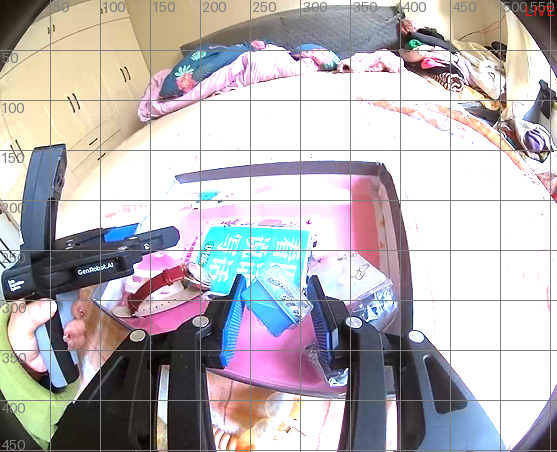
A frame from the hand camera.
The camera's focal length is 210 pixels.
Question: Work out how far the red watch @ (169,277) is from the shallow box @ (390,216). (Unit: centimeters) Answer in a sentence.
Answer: The Euclidean distance from the red watch @ (169,277) to the shallow box @ (390,216) measures 20.6 cm.

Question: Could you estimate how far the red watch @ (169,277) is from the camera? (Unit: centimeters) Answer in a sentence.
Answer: The camera sees the red watch @ (169,277) at a depth of 15.9 cm.

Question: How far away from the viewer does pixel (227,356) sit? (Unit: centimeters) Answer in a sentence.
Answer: The estimated depth of pixel (227,356) from the camera is 6.5 cm.

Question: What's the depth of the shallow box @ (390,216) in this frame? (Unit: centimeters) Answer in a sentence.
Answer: The estimated depth of the shallow box @ (390,216) from the camera is 18.3 cm.

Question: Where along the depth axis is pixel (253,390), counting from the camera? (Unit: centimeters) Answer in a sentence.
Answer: The distance from the camera to pixel (253,390) is 12.7 cm.

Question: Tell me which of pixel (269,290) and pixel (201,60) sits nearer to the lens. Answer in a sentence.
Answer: Of pixel (269,290) and pixel (201,60), the camera is closer to pixel (269,290).

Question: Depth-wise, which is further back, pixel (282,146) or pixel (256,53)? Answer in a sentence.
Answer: Between pixel (282,146) and pixel (256,53), the greater distance from the camera belongs to pixel (256,53).

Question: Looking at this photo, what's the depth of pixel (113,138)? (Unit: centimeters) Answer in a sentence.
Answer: From the look of it, pixel (113,138) is 169.4 cm from the camera.

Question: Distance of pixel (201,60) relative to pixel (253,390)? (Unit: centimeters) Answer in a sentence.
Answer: Pixel (253,390) and pixel (201,60) sit about 162.3 cm from each other.

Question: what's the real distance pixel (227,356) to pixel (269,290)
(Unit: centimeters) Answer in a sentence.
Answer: Pixel (227,356) and pixel (269,290) sit about 5.0 cm from each other.

